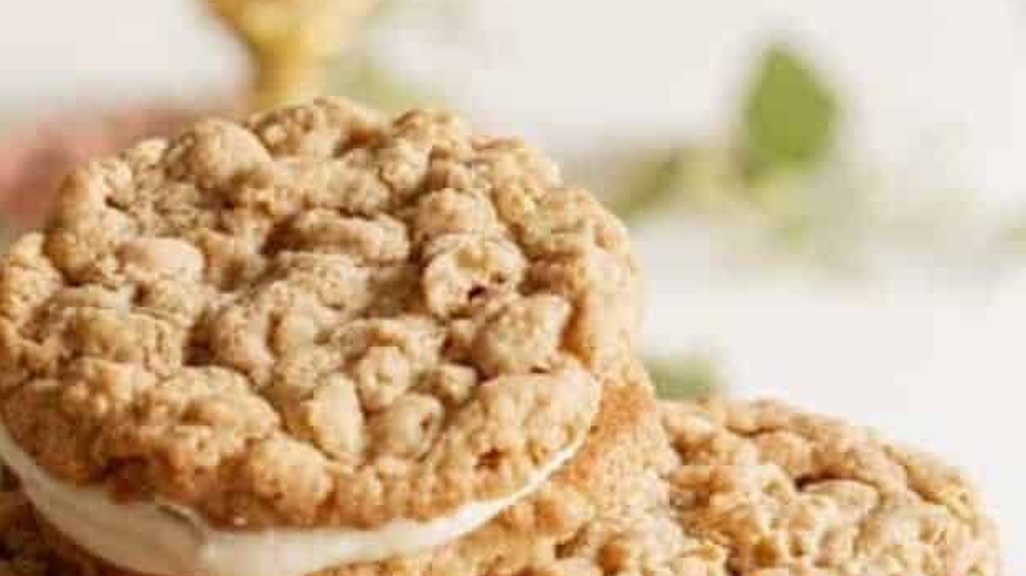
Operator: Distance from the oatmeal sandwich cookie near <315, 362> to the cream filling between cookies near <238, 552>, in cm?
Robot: 2.6 cm
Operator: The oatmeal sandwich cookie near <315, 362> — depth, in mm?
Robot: 820 mm
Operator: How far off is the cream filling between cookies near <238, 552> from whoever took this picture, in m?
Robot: 0.811 m
